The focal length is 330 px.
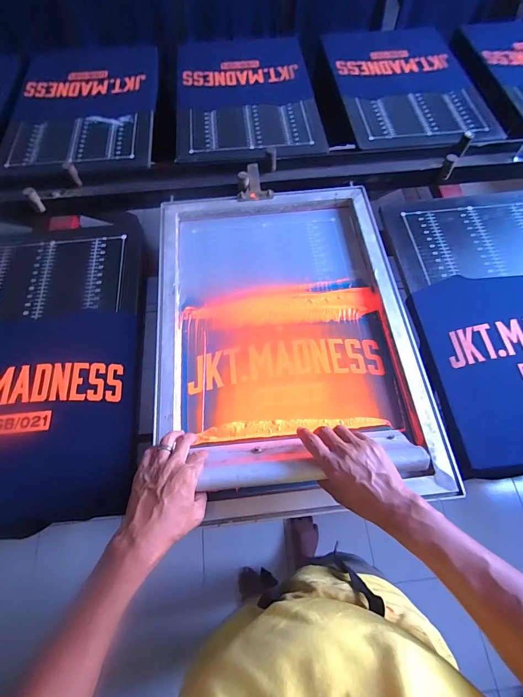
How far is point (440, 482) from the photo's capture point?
0.499 meters

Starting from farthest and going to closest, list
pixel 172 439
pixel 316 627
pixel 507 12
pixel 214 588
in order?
pixel 507 12 → pixel 214 588 → pixel 172 439 → pixel 316 627

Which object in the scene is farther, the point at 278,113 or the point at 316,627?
the point at 278,113

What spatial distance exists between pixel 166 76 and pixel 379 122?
77.5 centimetres

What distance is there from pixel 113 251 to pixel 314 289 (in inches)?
17.43

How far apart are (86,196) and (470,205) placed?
2.923 feet

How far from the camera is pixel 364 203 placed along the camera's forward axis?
2.427 feet

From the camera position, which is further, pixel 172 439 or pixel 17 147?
pixel 17 147

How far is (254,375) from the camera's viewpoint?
0.604 metres

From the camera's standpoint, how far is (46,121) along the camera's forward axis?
2.997ft

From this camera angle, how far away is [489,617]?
31.7 centimetres

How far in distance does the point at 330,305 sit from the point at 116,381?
43.0 cm

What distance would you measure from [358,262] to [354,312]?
0.127m

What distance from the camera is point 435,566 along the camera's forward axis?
34.5 cm

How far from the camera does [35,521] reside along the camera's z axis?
55.7 centimetres

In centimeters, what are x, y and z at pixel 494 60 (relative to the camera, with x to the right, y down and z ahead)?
(69.7, -86.1, 99.2)

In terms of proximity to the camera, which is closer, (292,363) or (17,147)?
(292,363)

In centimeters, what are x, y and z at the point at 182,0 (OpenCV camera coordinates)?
(-32.5, -143.2, 136.3)

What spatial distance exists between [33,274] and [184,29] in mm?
1370

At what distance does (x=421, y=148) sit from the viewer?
83.5 cm

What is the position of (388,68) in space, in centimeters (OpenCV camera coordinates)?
(37.6, -83.4, 98.6)

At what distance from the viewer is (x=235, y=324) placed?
644 mm

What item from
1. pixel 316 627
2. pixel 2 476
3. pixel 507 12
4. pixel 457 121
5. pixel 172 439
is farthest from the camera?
pixel 507 12
